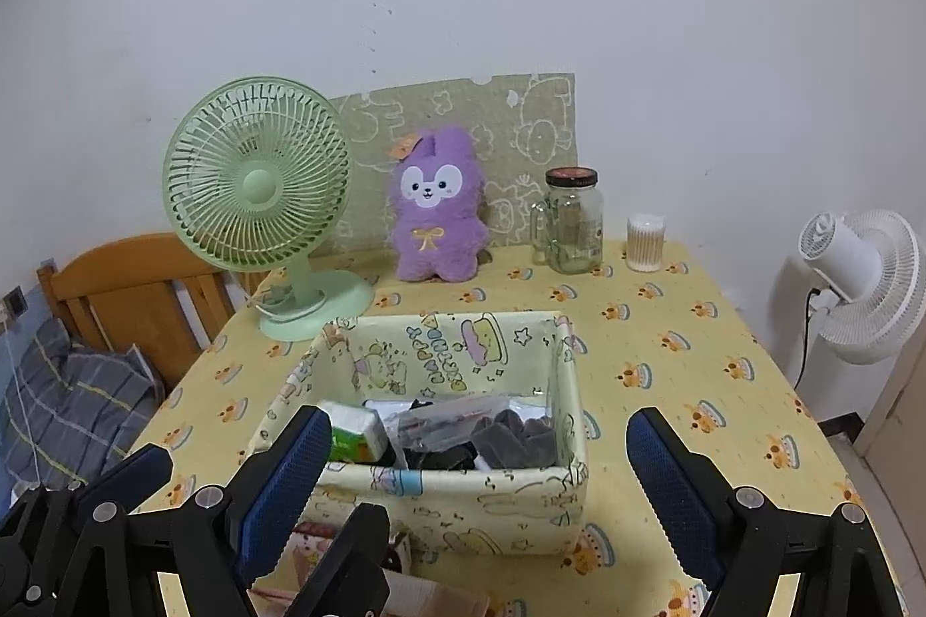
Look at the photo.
**Question:** Reading the objects left to right like words in a sentence, does the dark lid come after or before the green desk fan?
Options: after | before
**Answer:** after

**Question:** To shift a digital zoom from framing the green desk fan to framing the dark lid, which horizontal direction must the view pan in the image, left or right?
Options: right | left
**Answer:** right

**Question:** With only the camera's flash as light, would the dark lid receive less flash light than the green desk fan?
Options: yes | no
**Answer:** yes

**Question:** If both were identical tools, which would look larger to this wrist camera, the green desk fan or the dark lid?
Options: the green desk fan | the dark lid
**Answer:** the green desk fan

